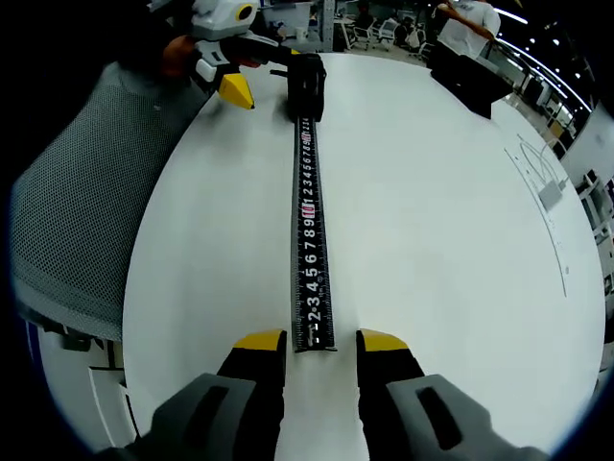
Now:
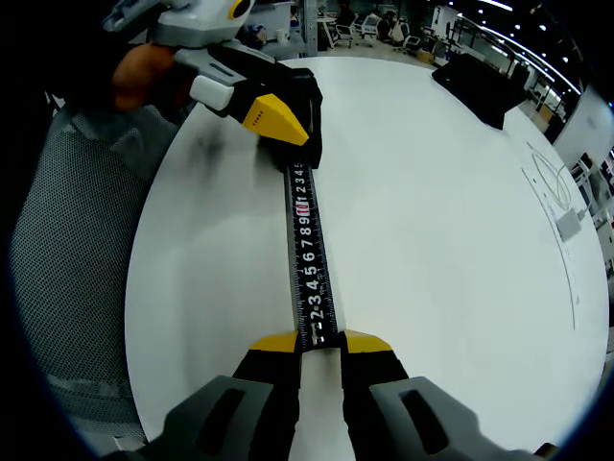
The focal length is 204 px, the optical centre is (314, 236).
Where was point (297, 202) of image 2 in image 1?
[305, 136]
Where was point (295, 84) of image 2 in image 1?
[310, 63]
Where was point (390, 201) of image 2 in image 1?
[375, 145]
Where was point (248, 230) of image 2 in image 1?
[267, 155]
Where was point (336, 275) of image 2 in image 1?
[329, 182]
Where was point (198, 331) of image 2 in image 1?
[212, 220]
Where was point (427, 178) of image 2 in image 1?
[408, 137]
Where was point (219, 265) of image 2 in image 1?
[240, 175]
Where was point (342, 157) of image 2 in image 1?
[341, 119]
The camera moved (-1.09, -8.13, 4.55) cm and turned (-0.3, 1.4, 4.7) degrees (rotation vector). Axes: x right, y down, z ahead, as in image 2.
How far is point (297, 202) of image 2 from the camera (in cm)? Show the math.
In image 1: (305, 136)
Lens distortion: too large to triangulate
Estimated depth ≈ 15.6 cm
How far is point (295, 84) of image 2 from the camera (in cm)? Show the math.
In image 1: (310, 63)
Lens distortion: too large to triangulate
Estimated depth ≈ 12.9 cm
